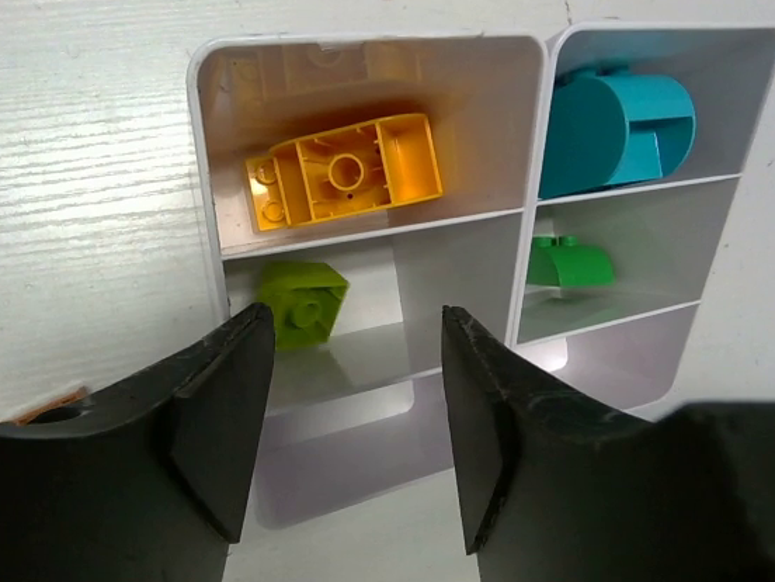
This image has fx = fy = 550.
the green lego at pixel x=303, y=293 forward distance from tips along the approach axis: 5.1 cm.
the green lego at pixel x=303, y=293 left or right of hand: Left.
